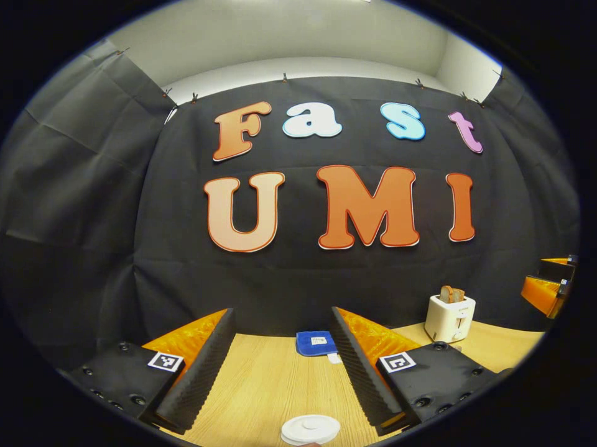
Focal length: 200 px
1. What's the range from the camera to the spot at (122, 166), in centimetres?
56.2 centimetres.
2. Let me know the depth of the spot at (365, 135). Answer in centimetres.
71.5 centimetres.
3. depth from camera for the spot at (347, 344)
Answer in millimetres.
99 millimetres.
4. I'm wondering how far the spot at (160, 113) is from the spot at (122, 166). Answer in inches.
18.6 inches.
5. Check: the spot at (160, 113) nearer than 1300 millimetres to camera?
Yes.
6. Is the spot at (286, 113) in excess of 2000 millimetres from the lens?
No.
